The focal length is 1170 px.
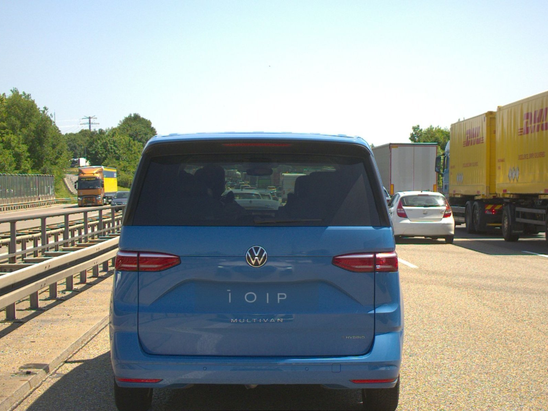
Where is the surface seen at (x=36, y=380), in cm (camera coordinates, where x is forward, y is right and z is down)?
(878, -177, 130)

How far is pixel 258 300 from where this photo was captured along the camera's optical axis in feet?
23.2

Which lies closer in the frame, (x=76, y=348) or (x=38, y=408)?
(x=38, y=408)

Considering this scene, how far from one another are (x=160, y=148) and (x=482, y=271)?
16.1 metres

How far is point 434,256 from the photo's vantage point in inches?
1071

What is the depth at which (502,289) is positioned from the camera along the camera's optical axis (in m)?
18.2

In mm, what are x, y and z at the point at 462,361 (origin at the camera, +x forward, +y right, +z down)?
(10496, 1685, 1390)

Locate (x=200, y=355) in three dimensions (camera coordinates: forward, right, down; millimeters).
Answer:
(7067, -443, 895)

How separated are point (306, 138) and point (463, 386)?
2684 millimetres

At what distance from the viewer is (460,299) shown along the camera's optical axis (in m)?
16.4

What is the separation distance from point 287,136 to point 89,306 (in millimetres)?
7294

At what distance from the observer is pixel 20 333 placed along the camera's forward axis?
11.7 m

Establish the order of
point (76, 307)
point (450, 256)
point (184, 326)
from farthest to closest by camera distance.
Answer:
point (450, 256) > point (76, 307) > point (184, 326)

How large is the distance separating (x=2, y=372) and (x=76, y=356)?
46.7 inches

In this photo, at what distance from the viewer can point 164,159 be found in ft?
23.6

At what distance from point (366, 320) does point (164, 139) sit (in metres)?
1.72

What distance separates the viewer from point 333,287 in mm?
7098

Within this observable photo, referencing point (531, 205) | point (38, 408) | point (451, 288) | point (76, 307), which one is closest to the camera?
point (38, 408)

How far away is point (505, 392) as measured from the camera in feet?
29.0

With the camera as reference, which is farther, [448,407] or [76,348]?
[76,348]

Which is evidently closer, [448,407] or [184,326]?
[184,326]

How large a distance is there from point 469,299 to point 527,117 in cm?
1734

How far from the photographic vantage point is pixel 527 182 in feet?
108
